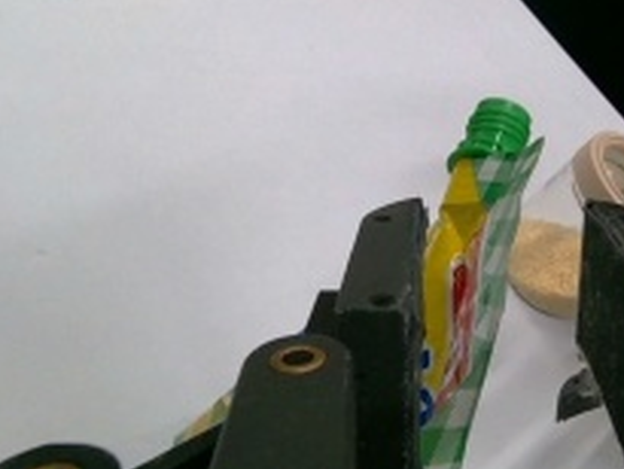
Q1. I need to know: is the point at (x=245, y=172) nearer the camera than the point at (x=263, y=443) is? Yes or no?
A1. no

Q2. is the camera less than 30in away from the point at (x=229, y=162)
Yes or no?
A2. yes

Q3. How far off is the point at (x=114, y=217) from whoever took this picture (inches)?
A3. 12.8

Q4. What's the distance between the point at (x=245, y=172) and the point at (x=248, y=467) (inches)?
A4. 12.5

